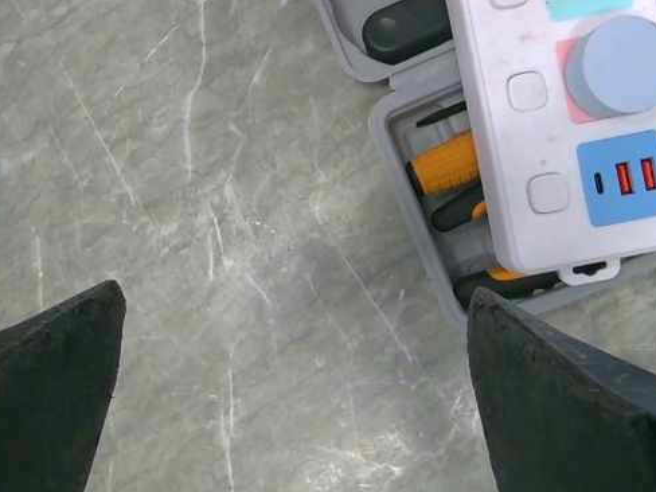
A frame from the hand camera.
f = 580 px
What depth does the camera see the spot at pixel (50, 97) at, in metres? Looks like 0.32 m.
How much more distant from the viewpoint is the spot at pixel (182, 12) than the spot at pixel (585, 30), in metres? I'd say 0.08 m.
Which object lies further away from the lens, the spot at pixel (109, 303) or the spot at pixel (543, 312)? I think the spot at pixel (543, 312).
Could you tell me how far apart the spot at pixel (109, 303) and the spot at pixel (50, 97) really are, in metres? approx 0.23 m
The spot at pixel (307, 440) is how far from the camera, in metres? Estimated at 0.31 m.
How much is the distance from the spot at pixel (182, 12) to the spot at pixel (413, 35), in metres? It's about 0.13 m.
